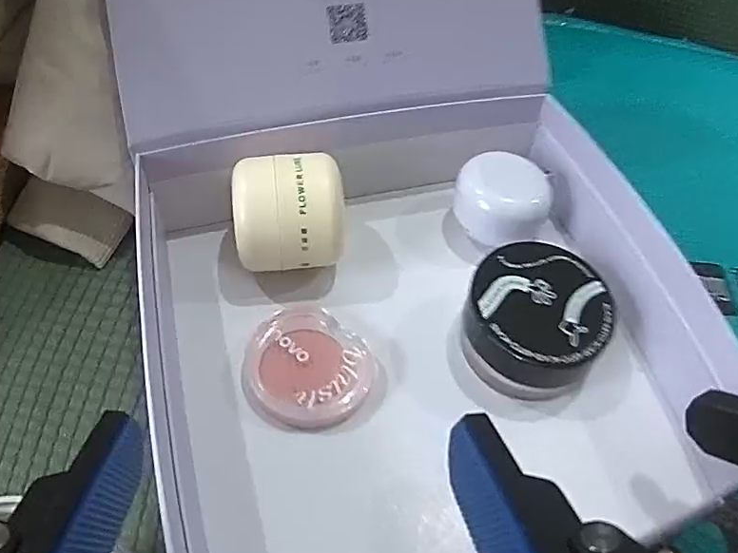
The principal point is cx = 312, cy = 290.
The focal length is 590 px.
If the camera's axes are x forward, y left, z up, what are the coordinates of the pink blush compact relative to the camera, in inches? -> 9.0, -0.3, -1.8
